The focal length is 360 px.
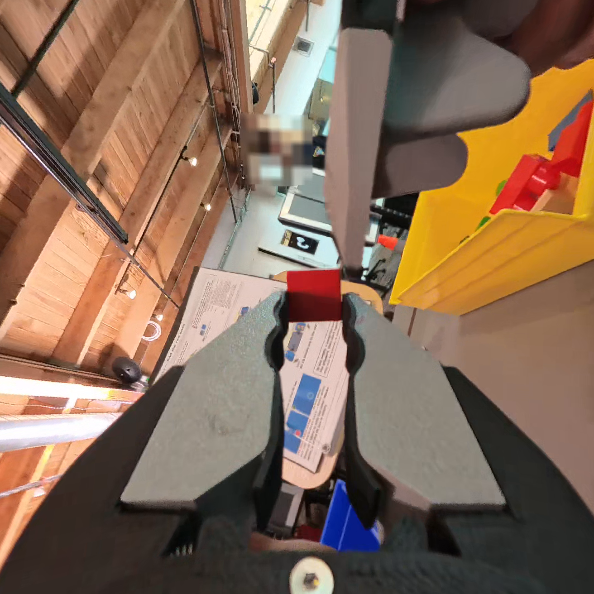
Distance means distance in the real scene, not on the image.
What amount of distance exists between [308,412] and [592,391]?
0.40 meters

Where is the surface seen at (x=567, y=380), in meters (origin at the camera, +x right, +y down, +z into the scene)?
(0.215, 0.067, 0.270)

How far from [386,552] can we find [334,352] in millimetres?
543

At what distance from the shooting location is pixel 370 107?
0.357 feet

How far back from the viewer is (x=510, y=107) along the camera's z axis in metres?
0.11

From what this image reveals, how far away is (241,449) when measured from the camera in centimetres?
7.1

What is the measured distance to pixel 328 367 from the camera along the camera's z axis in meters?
0.58

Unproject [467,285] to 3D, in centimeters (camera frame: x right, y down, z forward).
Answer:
(19.2, -1.0, 39.7)

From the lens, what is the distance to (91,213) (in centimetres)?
339.5

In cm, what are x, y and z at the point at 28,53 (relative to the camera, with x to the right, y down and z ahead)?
(-190.4, -171.1, 291.8)

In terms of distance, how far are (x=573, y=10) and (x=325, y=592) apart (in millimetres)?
187

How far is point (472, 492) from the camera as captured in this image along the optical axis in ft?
0.20

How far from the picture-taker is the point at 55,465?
182.01 inches

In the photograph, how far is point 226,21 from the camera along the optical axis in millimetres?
4969

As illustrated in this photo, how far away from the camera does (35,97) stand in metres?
3.08
